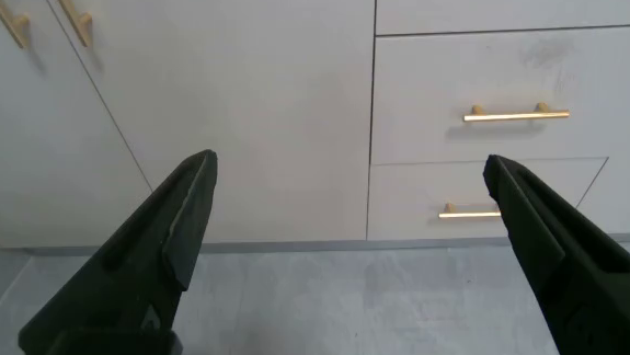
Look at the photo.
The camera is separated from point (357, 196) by 30 inches.
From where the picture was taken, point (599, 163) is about 27 inches away.
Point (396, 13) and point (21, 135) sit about 25 inches from each other.
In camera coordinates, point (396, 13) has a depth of 18 inches.
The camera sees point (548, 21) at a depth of 18 inches.
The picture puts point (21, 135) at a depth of 24 inches.
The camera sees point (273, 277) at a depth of 31 inches.
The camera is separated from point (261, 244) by 34 inches.
